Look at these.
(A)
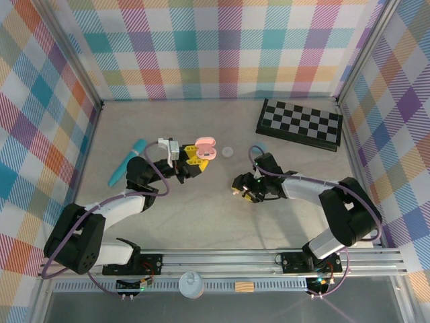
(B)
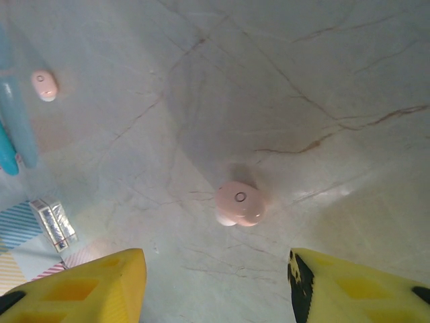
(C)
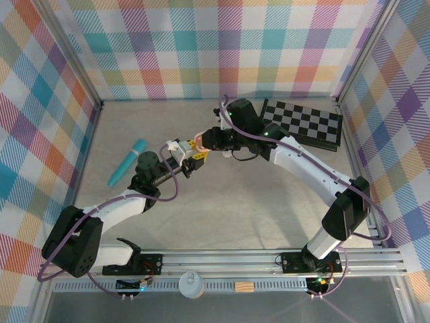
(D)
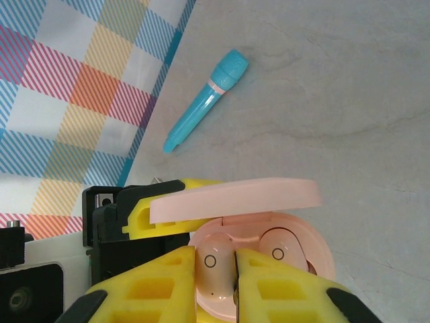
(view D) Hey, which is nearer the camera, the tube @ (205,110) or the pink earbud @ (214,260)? the pink earbud
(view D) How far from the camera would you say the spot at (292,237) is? about 3.7 in
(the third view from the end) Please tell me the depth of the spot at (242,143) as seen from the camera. about 4.0 in
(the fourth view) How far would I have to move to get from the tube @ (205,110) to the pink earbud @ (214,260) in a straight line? about 16.2 in
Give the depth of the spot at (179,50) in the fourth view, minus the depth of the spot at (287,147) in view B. 20.3 in
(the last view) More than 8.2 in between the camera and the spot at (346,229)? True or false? true
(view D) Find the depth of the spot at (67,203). about 24.4 in
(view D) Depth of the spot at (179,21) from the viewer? about 25.8 in
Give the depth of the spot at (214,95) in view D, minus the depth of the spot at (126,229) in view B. 9.0 in
